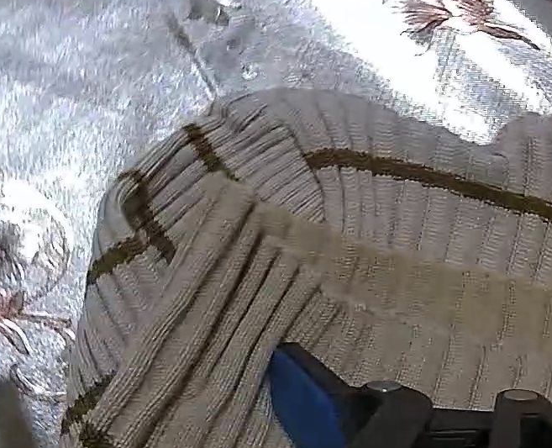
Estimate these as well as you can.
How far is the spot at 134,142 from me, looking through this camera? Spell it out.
Nineteen centimetres
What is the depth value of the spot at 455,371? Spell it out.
Fifteen centimetres
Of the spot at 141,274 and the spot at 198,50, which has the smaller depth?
The spot at 141,274
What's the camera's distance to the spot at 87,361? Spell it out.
Fourteen centimetres
